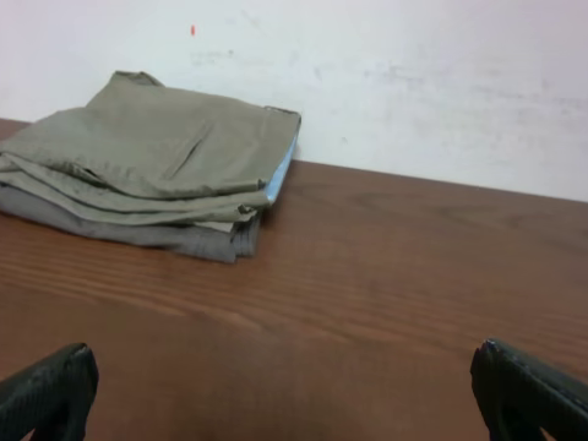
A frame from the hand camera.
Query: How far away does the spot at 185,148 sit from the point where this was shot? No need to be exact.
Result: The depth is 45 centimeters.
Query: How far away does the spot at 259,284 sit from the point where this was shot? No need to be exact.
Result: The depth is 36 centimeters.
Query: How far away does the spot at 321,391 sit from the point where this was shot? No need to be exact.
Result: The depth is 28 centimeters.
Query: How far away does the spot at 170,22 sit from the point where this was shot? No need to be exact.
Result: The depth is 51 centimeters.
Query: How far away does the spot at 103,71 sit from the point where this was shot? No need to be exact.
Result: The depth is 56 centimeters.
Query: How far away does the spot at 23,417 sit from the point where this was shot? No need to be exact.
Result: The depth is 7 centimeters.
